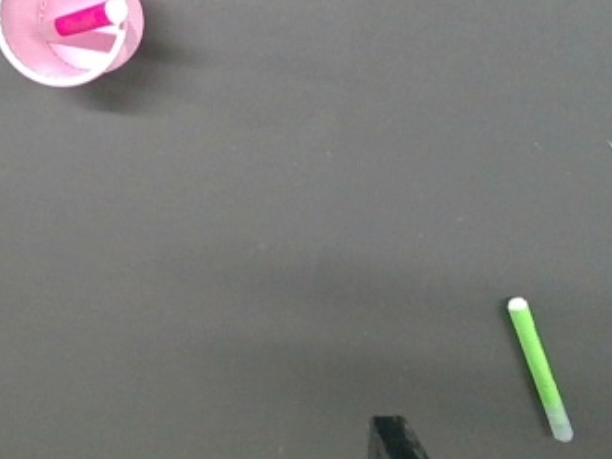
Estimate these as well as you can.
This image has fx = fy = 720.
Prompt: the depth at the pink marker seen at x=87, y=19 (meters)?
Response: about 0.458 meters

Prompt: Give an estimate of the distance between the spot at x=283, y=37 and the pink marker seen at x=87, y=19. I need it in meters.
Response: about 0.157 meters

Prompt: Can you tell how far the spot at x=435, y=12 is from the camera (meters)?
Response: about 0.552 meters

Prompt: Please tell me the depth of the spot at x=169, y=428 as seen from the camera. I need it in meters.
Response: about 0.629 meters

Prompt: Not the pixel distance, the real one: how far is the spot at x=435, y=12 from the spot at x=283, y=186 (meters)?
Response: about 0.176 meters

